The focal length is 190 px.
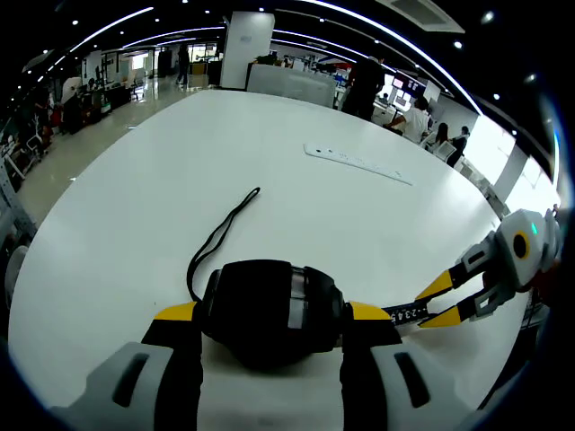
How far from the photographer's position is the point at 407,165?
0.517 meters

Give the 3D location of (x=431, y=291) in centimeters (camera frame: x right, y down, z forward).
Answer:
(16.0, 7.5, 14.4)

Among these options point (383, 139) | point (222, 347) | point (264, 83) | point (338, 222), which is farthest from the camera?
point (264, 83)

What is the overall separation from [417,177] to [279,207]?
1.644 feet

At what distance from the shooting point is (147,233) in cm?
17.9

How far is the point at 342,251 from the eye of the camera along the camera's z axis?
0.718 feet

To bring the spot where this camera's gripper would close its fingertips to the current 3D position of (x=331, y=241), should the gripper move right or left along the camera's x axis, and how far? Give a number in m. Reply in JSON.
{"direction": "right", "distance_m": 0.059}

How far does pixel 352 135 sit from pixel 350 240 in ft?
1.566

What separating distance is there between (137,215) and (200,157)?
153mm

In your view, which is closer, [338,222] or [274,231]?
[274,231]

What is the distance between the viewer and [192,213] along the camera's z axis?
212 mm

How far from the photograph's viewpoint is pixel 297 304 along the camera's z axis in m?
0.086

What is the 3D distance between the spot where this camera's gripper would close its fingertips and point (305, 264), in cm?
8.6

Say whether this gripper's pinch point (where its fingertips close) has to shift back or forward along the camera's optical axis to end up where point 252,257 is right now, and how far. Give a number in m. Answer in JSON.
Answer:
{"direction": "forward", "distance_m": 0.075}

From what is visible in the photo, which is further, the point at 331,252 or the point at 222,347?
the point at 331,252

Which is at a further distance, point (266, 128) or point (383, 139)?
point (383, 139)

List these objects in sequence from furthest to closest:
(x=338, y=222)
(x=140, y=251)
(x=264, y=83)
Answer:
(x=264, y=83) → (x=338, y=222) → (x=140, y=251)

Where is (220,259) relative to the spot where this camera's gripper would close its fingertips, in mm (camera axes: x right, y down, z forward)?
(-64, -19, 65)

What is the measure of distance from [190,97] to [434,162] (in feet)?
4.091

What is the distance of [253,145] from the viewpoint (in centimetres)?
35.4

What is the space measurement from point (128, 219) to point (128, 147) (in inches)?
9.13

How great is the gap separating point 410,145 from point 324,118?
554 mm

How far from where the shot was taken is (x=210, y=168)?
27.8 centimetres

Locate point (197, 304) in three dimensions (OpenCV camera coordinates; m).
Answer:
(-0.050, 0.051, 0.098)

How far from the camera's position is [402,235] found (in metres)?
0.264

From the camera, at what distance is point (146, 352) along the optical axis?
49mm

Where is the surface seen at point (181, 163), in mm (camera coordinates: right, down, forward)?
(-163, -94, 275)
